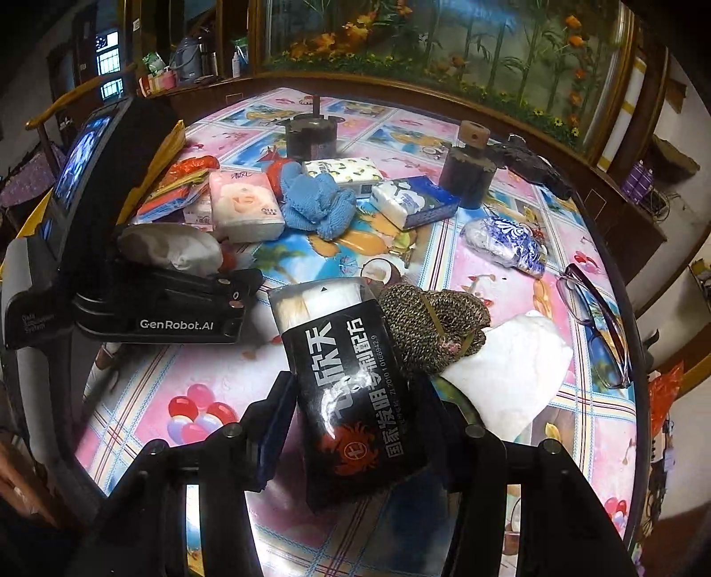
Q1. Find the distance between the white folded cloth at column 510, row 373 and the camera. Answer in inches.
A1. 5.7 inches

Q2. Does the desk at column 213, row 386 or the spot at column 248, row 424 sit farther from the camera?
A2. the desk at column 213, row 386

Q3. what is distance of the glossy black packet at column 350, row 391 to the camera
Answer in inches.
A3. 4.4 inches

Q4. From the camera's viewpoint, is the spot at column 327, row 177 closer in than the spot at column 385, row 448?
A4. no

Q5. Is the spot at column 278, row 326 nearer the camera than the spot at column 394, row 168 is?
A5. yes

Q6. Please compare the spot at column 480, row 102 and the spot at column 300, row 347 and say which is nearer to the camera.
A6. the spot at column 300, row 347

